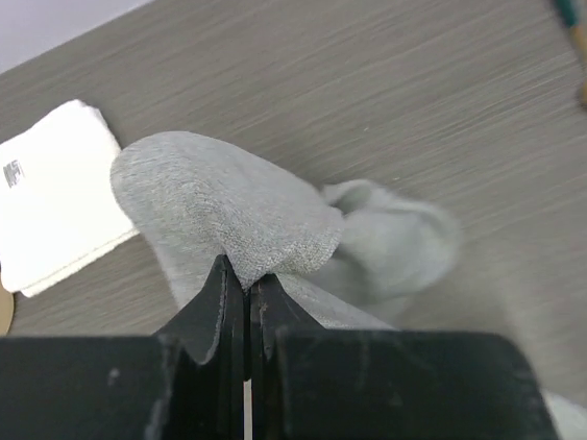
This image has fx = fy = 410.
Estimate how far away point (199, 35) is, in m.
0.497
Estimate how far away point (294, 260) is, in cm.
14.9
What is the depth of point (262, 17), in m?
0.486
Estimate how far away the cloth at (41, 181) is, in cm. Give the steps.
Actual size ≈ 18.1 cm
Edge pixels: (15, 137), (89, 263)
Size in the image = √((89 - 15)² + (263 - 137)²) = 146 px
Distance from the camera = focal length · actual size / size in the image = 410 · 18.1 / 146 = 50.8 cm
